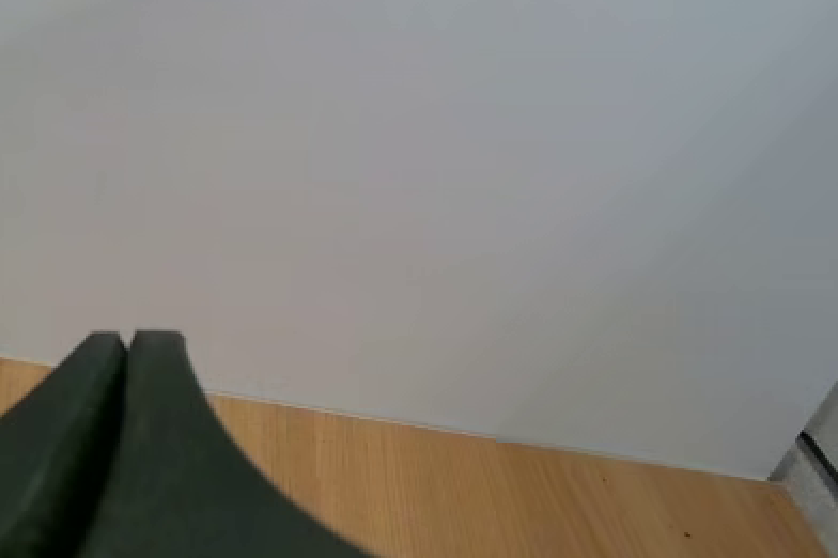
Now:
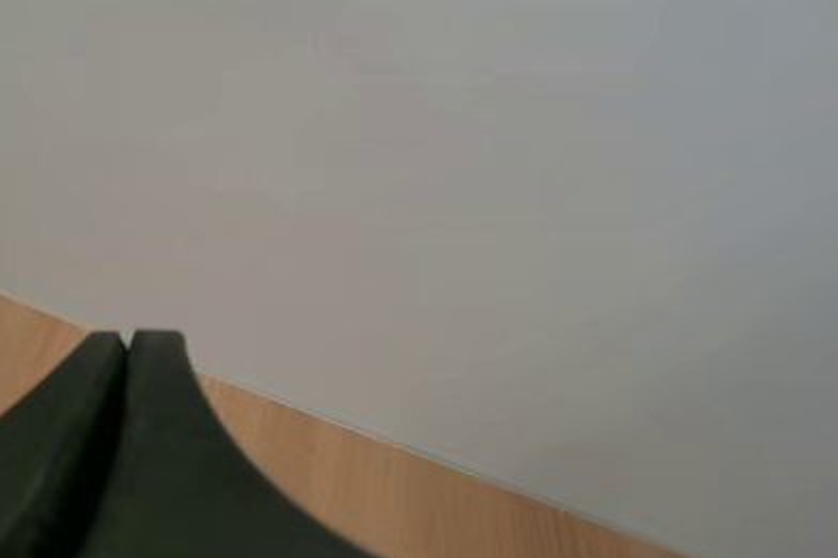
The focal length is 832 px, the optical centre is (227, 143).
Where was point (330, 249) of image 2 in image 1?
[290, 253]
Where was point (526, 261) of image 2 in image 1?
[459, 229]
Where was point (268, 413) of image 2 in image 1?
[268, 415]
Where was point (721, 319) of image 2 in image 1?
[632, 245]
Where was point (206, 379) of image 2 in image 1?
[207, 396]
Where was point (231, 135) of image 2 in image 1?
[185, 171]
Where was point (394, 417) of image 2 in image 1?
[380, 395]
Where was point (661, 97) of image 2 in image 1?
[533, 67]
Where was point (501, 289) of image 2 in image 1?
[444, 258]
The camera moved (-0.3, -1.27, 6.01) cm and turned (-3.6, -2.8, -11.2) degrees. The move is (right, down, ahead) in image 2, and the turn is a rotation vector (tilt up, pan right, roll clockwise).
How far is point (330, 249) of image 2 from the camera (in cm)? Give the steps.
Same point in image 1: (290, 253)
Lens distortion: small
With the camera's turn undone = (290, 253) rotated by (3.6, 2.8, 11.2) degrees = (313, 215)
Shift in y = 215 − 249 = -34 px
Pixels from centre = 215 − 143 = 72 px
Depth = (focal length × move down − pixels from centre × move ahead) / shift = (832 × (-1.27) − 72 × 6.01) / (-34) = (-1056.64 − 432.72) / (-34) = -1489.36 / (-34) = 43.8 cm
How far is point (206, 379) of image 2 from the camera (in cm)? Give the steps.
Same point in image 1: (207, 396)
Lens distortion: small
With the camera's turn undone = (207, 396) rotated by (3.6, 2.8, 11.2) degrees = (205, 335)
Shift in y = 335 − 379 = -44 px
Pixels from centre = 335 − 143 = 192 px
Depth = (focal length × move down − pixels from centre × move ahead) / shift = (832 × (-1.27) − 192 × 6.01) / (-44) = (-1056.64 − 1153.92) / (-44) = -2210.56 / (-44) = 50.2 cm
